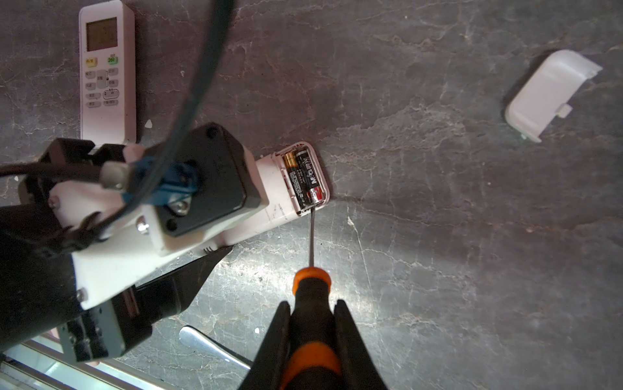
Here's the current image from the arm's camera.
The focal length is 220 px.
> Do you have the compartment cover in sight? True or false?
True
> Where along the depth axis is the table @ <438, 236>, counting from the camera? Don't guess: give "skip" if it isn't shown.
Looks like 0.170 m.
